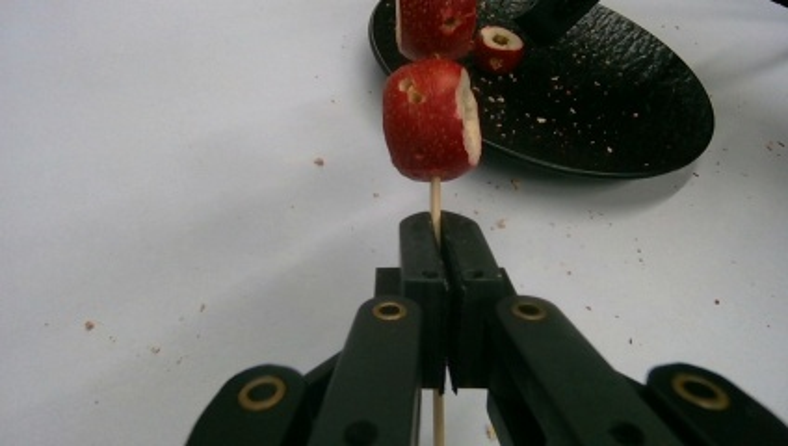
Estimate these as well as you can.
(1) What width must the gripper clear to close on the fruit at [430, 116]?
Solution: About 2.1 cm.
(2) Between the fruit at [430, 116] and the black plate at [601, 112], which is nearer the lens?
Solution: The fruit, by the look of it.
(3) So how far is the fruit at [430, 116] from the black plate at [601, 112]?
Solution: My estimate is 19.2 cm.
